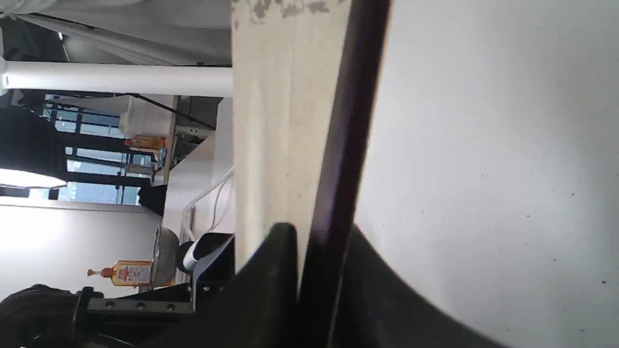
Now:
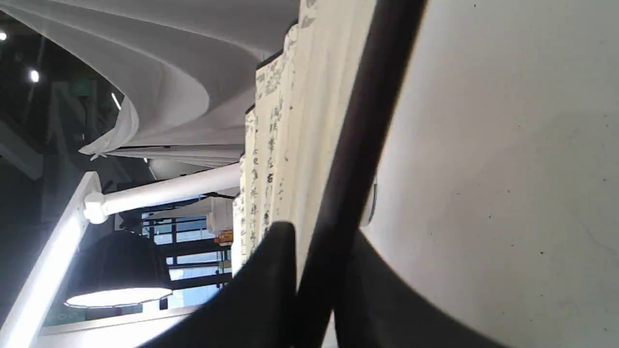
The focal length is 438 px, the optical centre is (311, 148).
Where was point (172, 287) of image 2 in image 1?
[67, 179]
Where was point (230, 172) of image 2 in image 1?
[181, 75]
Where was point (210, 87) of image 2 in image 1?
out of view
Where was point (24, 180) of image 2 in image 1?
out of view
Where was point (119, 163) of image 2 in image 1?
[28, 31]
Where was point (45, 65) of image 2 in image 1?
out of view
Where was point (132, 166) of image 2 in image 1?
[42, 38]
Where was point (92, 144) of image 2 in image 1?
[0, 1]
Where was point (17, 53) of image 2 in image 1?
out of view
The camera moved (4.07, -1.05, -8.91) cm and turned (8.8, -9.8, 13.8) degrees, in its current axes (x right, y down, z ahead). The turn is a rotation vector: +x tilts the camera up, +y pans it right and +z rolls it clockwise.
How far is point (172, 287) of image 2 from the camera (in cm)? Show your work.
Same point in image 1: (67, 179)
Lens distortion: small
Corrected for the turn = (67, 179) rotated by (-8.8, 9.8, -13.8) degrees = (172, 289)
Shift in y = 289 − 287 = 2 px, too small to triangulate
Depth by eye ≈ 314.5 cm
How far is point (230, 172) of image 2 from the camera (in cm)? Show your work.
Same point in image 1: (181, 75)
Lens distortion: small
Corrected for the turn = (181, 75) rotated by (-8.8, 9.8, -13.8) degrees = (255, 167)
Shift in x = 255 − 230 = 25 px
Pixels from centre = 255 − 311 = -56 px
Depth = (focal length × move right − pixels from centre × move ahead) ÷ shift = (438 × 4.07 − (-56) × (-8.91)) ÷ 25 = (1782.66 − 498.96) ÷ 25 = 1283.7 ÷ 25 = 51.3 cm
